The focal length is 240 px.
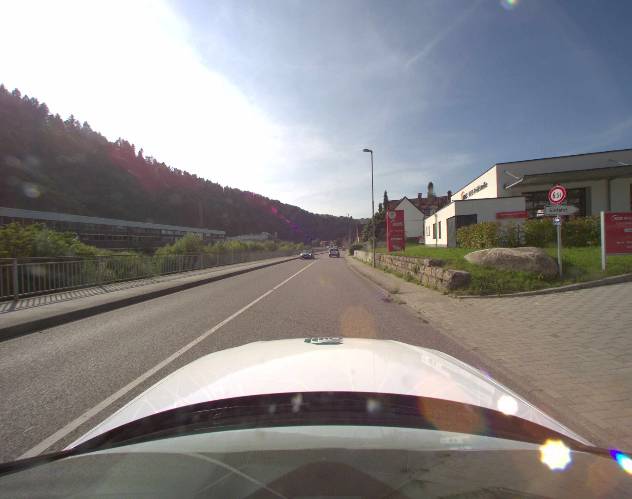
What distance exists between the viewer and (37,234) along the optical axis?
89.2 ft

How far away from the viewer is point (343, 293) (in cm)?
805

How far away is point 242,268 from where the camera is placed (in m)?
17.2

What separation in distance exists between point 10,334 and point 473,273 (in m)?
10.4

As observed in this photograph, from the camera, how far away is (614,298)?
15.5 feet

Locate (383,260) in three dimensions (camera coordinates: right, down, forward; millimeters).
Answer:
(4021, 778, 14987)

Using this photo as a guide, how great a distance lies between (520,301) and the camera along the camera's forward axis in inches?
216

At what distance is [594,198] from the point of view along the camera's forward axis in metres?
16.3

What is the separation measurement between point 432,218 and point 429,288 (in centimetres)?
1944

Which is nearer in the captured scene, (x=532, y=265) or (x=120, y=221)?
(x=532, y=265)

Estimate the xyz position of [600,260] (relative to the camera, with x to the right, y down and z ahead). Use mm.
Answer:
(7616, 332, 6421)

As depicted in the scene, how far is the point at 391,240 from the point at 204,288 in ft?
41.6

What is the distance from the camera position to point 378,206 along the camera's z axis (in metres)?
70.3

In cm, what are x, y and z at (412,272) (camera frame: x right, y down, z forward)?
(380, 99, 971)

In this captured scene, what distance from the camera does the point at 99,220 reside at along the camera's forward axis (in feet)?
187

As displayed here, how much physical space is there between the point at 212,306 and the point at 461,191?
28.6 metres

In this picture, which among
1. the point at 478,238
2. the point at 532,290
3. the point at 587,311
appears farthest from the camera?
the point at 478,238

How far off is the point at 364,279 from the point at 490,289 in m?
6.11

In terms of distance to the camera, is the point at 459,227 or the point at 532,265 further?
the point at 459,227

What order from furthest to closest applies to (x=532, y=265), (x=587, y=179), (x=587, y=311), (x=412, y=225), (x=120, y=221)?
(x=120, y=221)
(x=412, y=225)
(x=587, y=179)
(x=532, y=265)
(x=587, y=311)

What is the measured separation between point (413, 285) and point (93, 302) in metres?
9.78

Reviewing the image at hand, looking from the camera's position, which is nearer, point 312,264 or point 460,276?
point 460,276

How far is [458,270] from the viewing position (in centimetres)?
716
